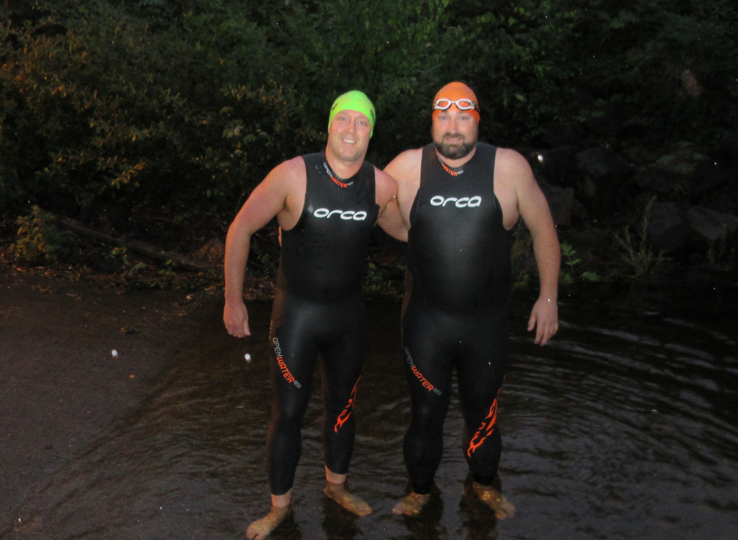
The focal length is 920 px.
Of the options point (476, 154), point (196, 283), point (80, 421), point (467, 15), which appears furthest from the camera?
point (467, 15)

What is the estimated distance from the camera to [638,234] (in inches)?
438

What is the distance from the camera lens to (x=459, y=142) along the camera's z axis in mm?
4457

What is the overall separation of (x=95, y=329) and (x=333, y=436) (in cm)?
334

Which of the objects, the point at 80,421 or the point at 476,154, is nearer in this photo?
the point at 476,154

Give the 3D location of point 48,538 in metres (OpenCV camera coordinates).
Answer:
(-1.54, 1.29, 4.42)

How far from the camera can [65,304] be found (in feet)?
25.9

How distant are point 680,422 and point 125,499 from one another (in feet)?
11.5

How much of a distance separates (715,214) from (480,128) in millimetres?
3245

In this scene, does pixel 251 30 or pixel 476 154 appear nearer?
pixel 476 154

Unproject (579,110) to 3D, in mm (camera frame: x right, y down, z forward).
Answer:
(3019, -2281, 13144)

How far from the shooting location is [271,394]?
19.4 ft

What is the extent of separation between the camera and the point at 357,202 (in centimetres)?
445

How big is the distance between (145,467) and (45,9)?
663cm

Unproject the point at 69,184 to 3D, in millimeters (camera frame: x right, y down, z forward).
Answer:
(-3034, -862, 9414)

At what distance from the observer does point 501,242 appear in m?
4.54

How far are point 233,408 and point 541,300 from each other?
7.88ft

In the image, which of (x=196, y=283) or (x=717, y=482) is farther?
(x=196, y=283)

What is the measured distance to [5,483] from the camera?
494cm

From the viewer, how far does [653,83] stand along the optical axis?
1244cm

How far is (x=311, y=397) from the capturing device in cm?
642

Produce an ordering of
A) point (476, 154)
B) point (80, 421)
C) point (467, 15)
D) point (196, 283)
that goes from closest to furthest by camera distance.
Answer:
point (476, 154) < point (80, 421) < point (196, 283) < point (467, 15)

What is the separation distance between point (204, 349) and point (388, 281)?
261 cm
